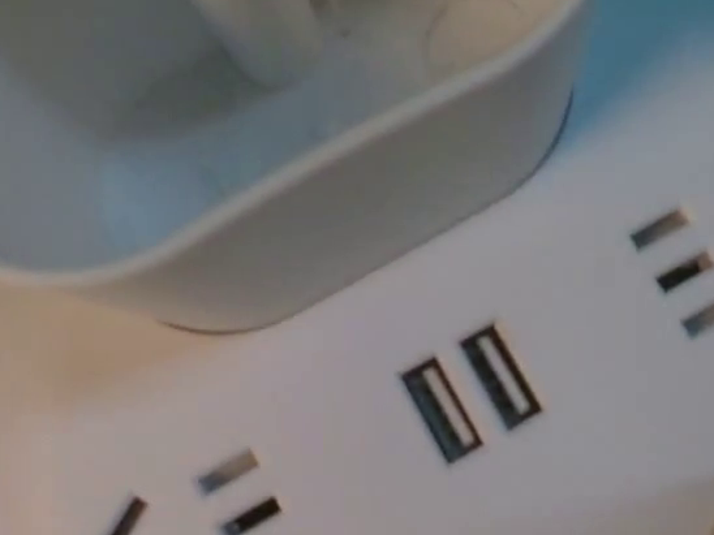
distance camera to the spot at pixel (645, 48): 6.1 inches.
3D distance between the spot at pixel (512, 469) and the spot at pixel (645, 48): 2.3 inches.
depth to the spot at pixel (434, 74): 6.3 inches.
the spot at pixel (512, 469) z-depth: 5.8 inches.
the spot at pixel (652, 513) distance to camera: 5.7 inches.
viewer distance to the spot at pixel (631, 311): 5.8 inches.
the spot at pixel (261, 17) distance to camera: 5.7 inches.
